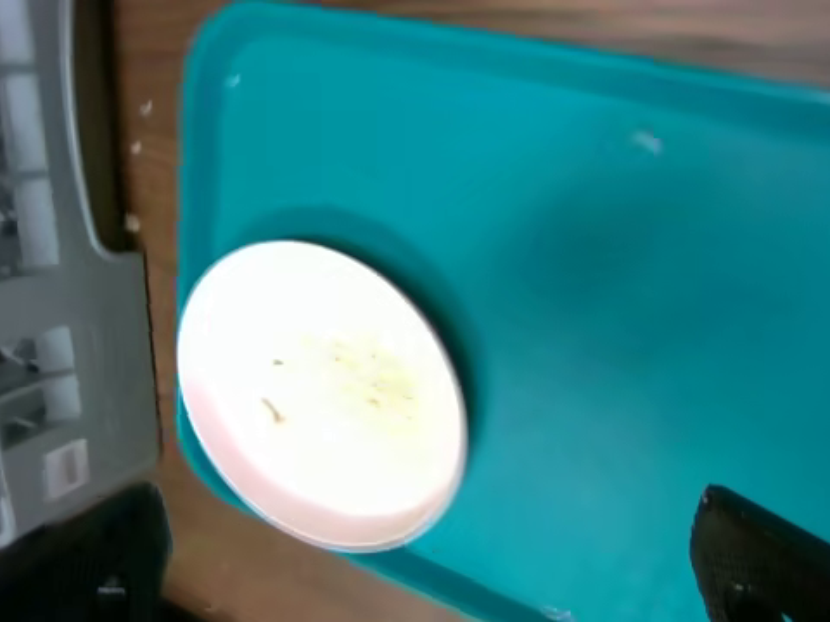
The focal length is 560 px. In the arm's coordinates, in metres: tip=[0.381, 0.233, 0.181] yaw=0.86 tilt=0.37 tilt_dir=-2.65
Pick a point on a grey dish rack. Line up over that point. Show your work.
Grey dish rack: at (19, 424)
Going straight down, the gripper lands at: (565, 274)
Error right in the image ≈ -0.287 m
Error up in the image ≈ -0.094 m
Image right, in the arm's axes = (cos(yaw), sin(yaw)) = (cos(0.86), sin(0.86)) = (0.652, 0.758)
Image up, in the arm's axes = (-sin(yaw), cos(yaw)) = (-0.758, 0.652)
Move = error right * image right + error up * image up = -0.287 * (0.652, 0.758) + (-0.094) * (-0.758, 0.652) = (-0.116, -0.279) m
Target = tip + move = (0.381, 0.233) + (-0.116, -0.279) = (0.265, -0.046) m
Length of the move = sqrt((-0.116)^2 + (-0.279)^2) = 0.302 m
Lined up to begin with (within 0.02 m)? 0.302 >= 0.02, so no
